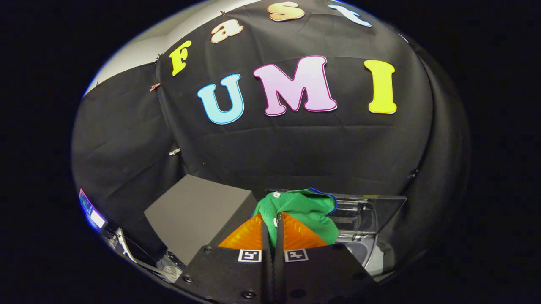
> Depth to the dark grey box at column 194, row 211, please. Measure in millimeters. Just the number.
328
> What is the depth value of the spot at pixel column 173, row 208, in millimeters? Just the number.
342
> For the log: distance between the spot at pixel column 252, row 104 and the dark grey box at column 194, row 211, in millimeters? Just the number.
606
